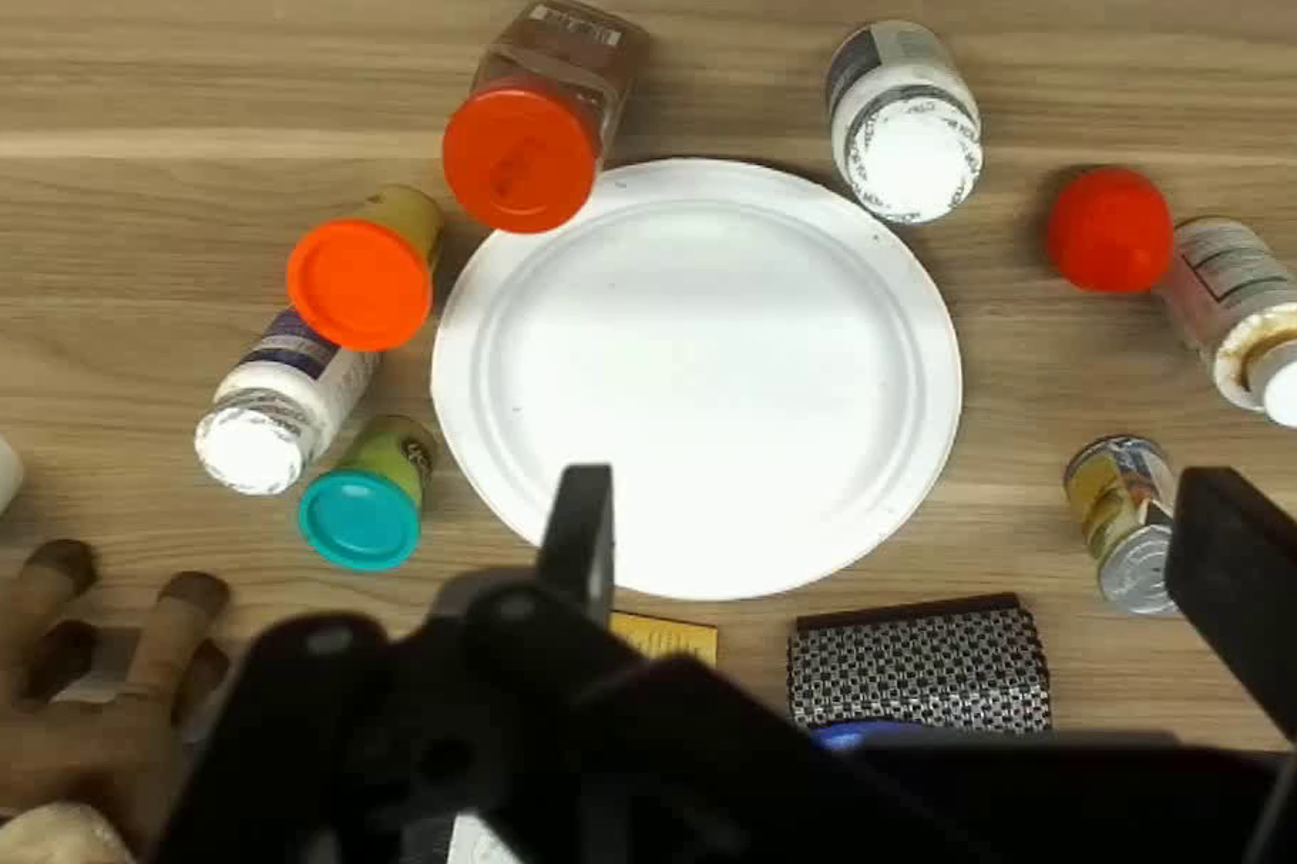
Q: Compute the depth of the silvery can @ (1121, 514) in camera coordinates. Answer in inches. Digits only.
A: 16.4
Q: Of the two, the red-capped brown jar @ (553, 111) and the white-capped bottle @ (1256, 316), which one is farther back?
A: white-capped bottle
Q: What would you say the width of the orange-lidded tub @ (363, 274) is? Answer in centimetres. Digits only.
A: 5.1
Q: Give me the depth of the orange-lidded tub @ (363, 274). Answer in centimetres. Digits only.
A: 37.8
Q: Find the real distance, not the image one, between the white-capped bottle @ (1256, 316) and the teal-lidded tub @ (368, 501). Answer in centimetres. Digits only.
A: 34.0
